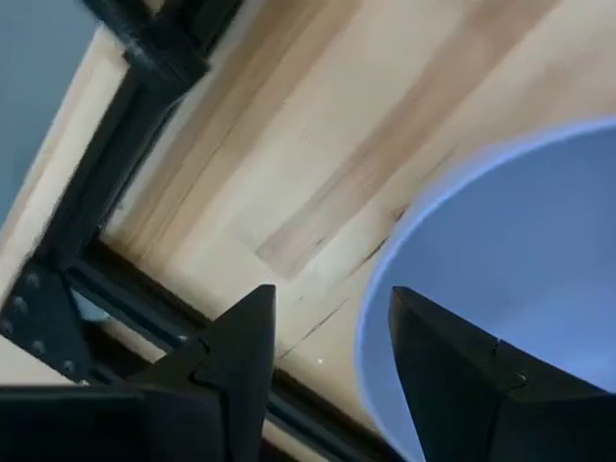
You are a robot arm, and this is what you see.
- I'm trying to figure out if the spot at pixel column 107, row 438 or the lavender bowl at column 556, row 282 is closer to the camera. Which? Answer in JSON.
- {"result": "spot at pixel column 107, row 438"}
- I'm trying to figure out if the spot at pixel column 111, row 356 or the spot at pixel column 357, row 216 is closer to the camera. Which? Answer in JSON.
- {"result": "spot at pixel column 357, row 216"}
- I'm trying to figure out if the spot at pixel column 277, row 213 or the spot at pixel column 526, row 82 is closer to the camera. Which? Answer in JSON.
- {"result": "spot at pixel column 526, row 82"}
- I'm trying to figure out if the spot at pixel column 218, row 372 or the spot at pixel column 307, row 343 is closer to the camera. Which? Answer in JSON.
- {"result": "spot at pixel column 218, row 372"}
